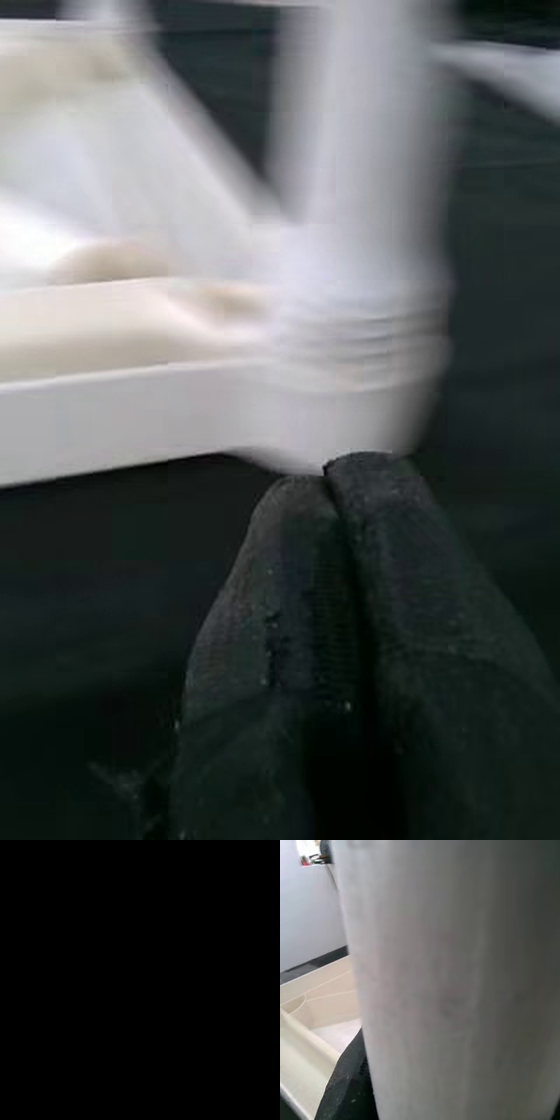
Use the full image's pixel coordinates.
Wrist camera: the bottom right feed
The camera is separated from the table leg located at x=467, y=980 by 0.051 metres.
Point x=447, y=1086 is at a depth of 0.064 metres.
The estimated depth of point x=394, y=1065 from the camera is 0.065 metres.
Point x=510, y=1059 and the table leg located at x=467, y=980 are 0.026 metres apart.
